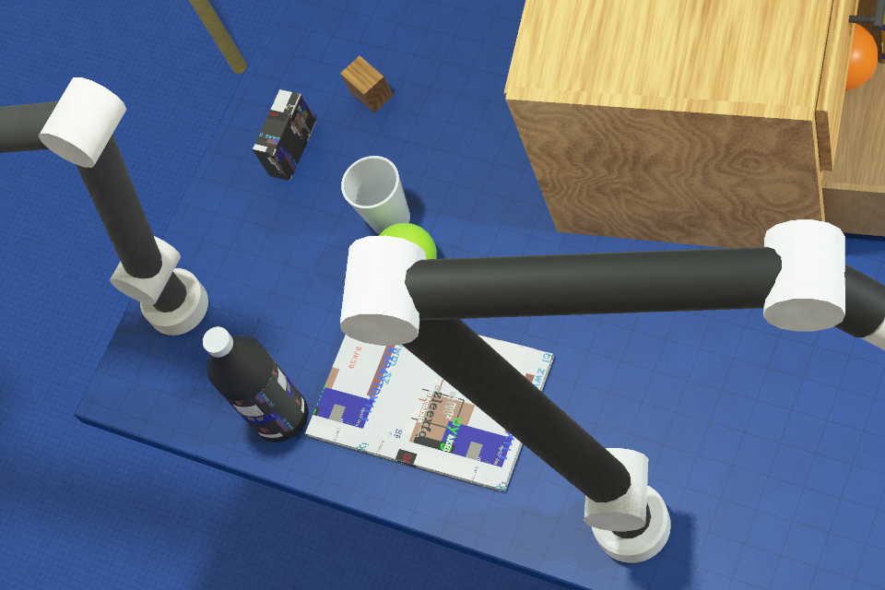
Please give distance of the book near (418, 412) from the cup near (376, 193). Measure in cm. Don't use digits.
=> twenty-nine centimetres
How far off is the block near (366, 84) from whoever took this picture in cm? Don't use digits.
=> two hundred twenty-two centimetres
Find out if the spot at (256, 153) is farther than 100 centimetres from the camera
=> yes
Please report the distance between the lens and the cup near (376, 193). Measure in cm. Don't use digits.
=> two hundred seventeen centimetres
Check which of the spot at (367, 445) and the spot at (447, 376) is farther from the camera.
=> the spot at (367, 445)
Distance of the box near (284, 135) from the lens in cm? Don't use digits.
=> two hundred nineteen centimetres
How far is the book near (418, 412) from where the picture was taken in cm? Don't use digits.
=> two hundred five centimetres
